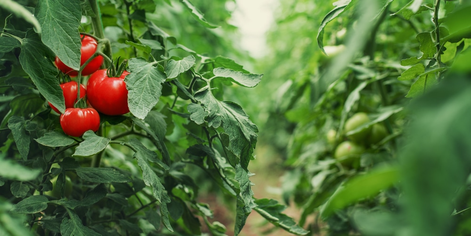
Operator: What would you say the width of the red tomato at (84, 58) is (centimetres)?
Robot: 6.4
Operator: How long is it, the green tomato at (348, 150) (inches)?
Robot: 2.9
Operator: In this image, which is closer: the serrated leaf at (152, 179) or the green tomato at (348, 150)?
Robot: serrated leaf
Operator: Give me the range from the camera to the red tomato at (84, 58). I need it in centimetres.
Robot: 62.2
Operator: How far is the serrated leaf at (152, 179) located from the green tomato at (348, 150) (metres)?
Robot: 0.603
